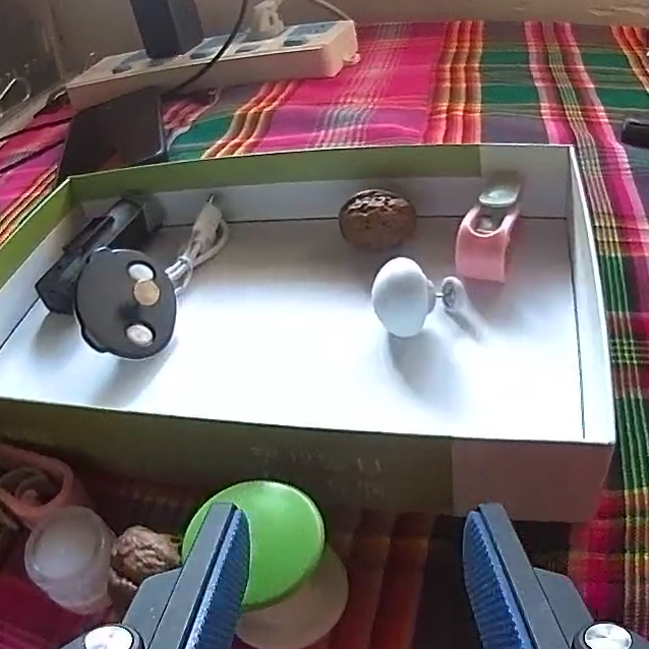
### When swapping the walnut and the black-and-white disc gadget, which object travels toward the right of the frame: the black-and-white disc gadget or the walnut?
The black-and-white disc gadget

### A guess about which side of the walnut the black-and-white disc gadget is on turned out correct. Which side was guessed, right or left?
Left

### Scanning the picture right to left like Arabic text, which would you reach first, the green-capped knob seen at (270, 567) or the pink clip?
The pink clip

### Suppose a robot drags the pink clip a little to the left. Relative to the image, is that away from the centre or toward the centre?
Toward the centre

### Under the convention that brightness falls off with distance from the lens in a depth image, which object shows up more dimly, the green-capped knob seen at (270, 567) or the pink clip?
The pink clip

